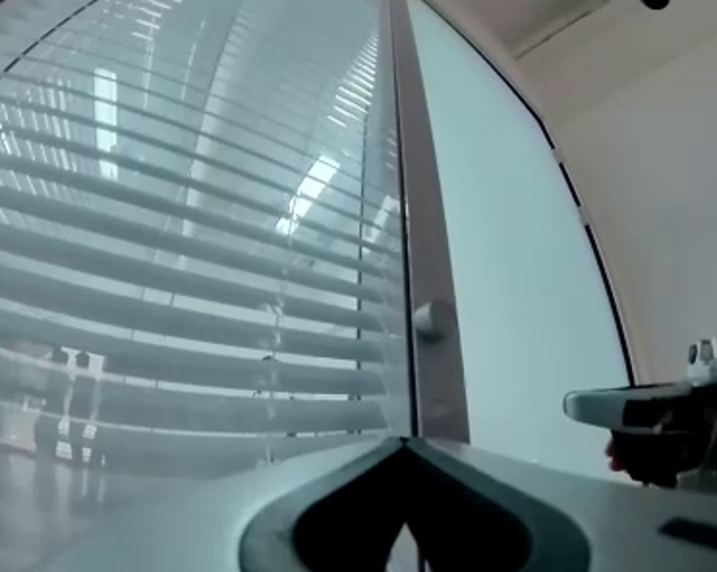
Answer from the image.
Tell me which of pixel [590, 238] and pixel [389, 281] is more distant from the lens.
pixel [590, 238]

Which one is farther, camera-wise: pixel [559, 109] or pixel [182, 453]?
pixel [559, 109]

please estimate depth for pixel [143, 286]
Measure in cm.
14.3

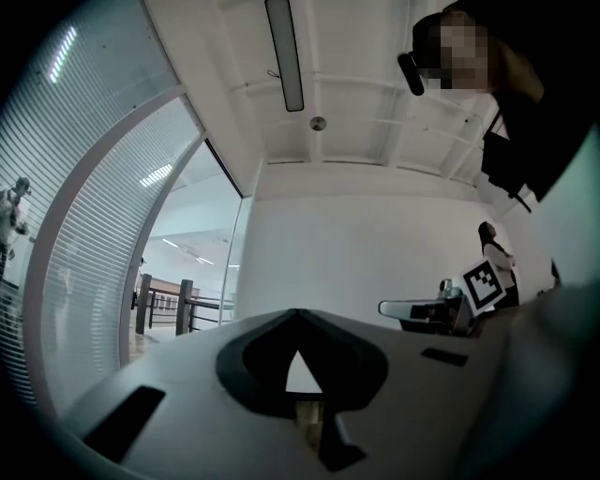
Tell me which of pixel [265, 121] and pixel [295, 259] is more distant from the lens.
pixel [265, 121]

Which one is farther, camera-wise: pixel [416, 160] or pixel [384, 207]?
pixel [416, 160]

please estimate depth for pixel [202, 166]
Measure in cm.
252.2

